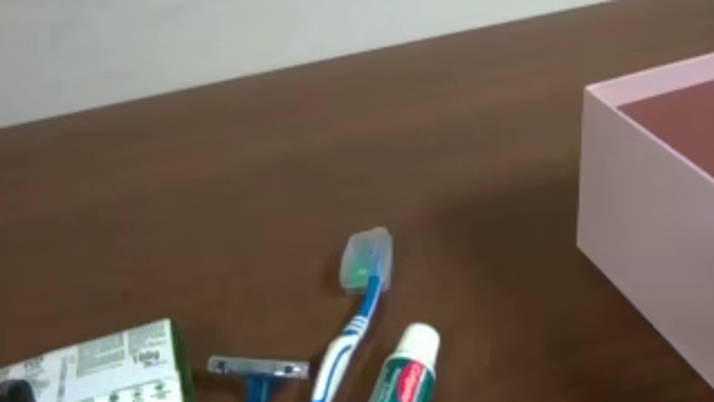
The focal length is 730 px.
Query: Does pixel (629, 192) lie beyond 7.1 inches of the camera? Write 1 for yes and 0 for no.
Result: 1
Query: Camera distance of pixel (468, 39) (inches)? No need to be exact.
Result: 25 inches
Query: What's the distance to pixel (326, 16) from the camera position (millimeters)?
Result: 610 millimeters
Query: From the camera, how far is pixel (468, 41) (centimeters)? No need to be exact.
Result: 63 centimeters
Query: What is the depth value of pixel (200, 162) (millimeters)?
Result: 508 millimeters
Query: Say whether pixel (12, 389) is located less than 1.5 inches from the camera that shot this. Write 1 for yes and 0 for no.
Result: 0
